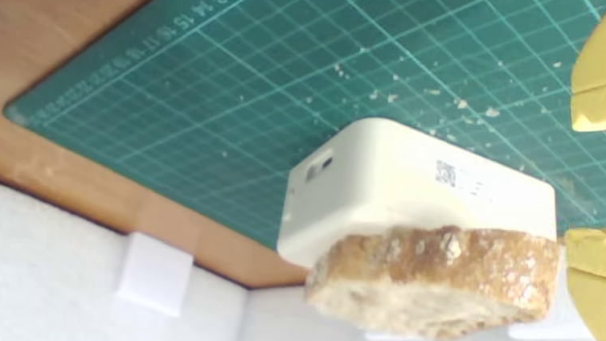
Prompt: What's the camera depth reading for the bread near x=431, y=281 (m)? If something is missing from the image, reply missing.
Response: 0.280

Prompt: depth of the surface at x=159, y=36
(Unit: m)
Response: 0.297

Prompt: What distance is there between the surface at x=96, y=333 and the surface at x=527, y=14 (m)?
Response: 0.457

